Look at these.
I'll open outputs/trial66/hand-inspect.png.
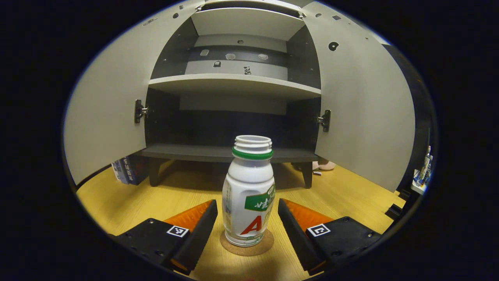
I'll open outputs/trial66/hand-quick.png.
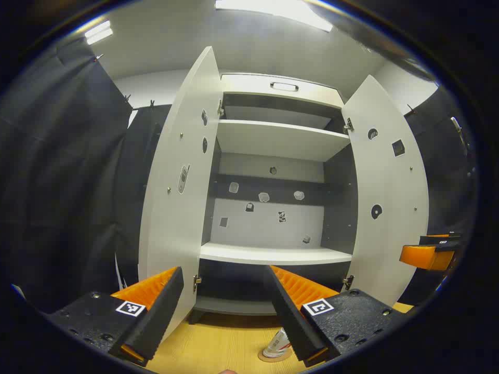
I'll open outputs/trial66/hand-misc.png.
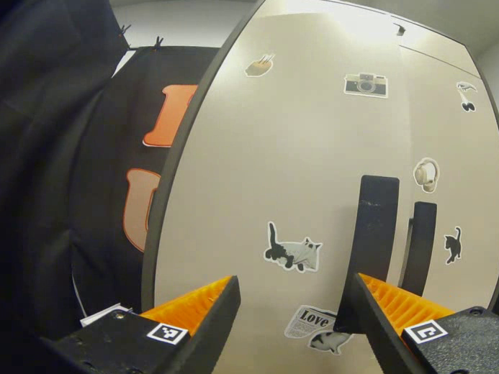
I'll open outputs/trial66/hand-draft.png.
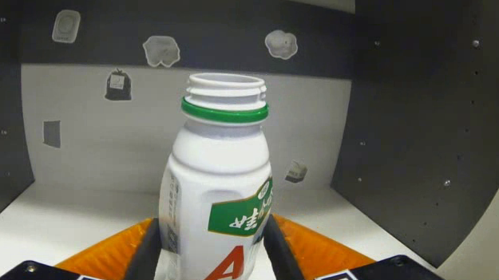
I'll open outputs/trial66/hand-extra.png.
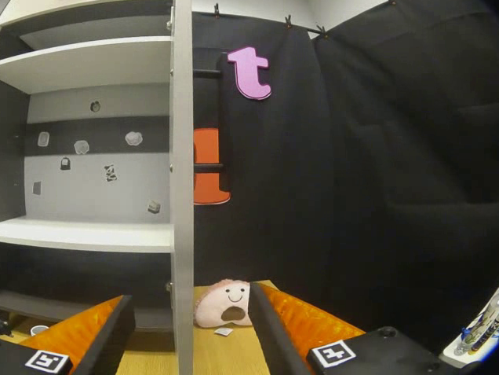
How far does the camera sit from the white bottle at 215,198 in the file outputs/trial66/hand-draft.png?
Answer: ~9.7 cm.
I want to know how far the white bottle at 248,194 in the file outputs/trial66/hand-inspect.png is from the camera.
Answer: ~10.0 cm.
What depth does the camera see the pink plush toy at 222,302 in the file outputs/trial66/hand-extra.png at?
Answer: ~70.4 cm.
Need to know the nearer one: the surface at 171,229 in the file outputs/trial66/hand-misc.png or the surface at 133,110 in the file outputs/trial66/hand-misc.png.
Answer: The surface at 171,229 in the file outputs/trial66/hand-misc.png.
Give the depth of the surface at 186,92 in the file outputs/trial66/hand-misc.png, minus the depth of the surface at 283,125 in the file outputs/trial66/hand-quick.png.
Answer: 29.5 cm.
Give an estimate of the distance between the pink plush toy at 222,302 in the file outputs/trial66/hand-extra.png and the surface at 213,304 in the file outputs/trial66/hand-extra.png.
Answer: ~3.0 cm.
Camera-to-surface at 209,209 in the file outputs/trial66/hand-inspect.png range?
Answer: ~11.7 cm.
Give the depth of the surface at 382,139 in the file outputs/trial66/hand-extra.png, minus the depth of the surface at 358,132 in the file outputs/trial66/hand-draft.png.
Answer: 52.7 cm.
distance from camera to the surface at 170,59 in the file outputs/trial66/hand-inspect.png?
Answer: ~27.7 cm.
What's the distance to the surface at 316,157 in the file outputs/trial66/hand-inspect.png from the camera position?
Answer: ~28.7 cm.
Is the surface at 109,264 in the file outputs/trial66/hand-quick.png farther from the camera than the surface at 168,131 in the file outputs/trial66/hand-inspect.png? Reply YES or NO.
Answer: YES.
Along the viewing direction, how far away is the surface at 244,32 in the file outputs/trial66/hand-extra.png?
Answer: ~97.5 cm.
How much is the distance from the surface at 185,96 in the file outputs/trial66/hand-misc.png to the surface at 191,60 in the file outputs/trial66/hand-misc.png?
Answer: ~21.6 cm.
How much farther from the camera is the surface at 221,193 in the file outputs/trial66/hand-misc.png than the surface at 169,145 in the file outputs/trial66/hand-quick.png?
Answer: 6.4 cm.
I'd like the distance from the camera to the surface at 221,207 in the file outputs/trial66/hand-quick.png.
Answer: ~69.9 cm.
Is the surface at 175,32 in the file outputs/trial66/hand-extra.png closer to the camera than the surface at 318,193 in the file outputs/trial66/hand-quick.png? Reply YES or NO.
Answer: YES.
